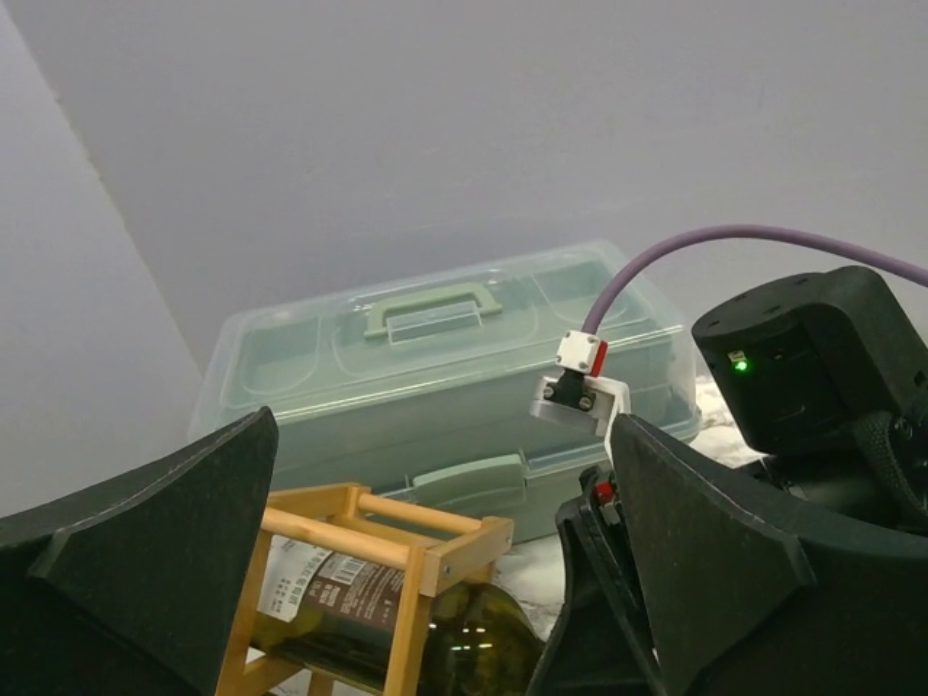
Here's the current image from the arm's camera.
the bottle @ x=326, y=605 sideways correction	0.067 m left
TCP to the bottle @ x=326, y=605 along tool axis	0.007 m
